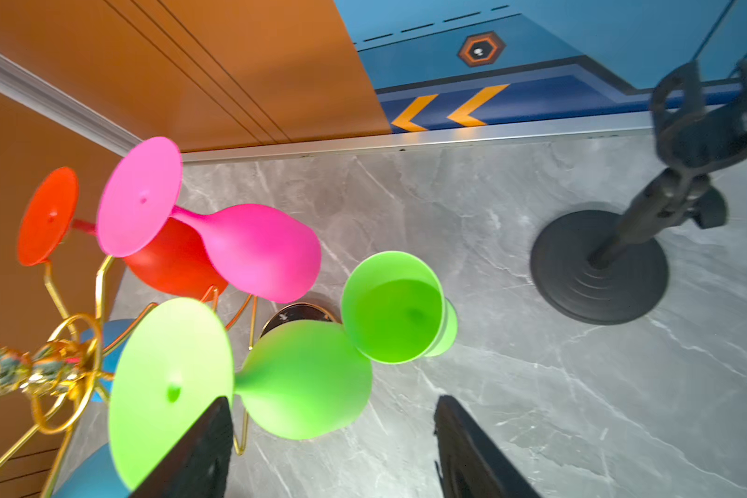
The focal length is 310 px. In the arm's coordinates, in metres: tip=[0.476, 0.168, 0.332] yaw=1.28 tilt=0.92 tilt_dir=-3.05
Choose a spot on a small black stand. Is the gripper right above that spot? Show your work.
Small black stand: at (600, 271)
Going straight down, the gripper lands at: (451, 372)
Error right in the image ≈ 0.155 m
Error up in the image ≈ 0.088 m
Image right, in the arm's axes = (cos(yaw), sin(yaw)) = (cos(1.28), sin(1.28)) = (0.287, 0.958)
Image up, in the arm's axes = (-sin(yaw), cos(yaw)) = (-0.958, 0.287)
Move = error right · image right + error up · image up = 0.155 · (0.287, 0.958) + 0.088 · (-0.958, 0.287) = (-0.040, 0.174) m
Goal = tip + move = (0.476, 0.168) + (-0.040, 0.174) = (0.436, 0.342) m
Distance to move = √((-0.040)² + 0.174²) = 0.179 m
Lined up (within 0.02 m)? 0.179 ≥ 0.02, so no
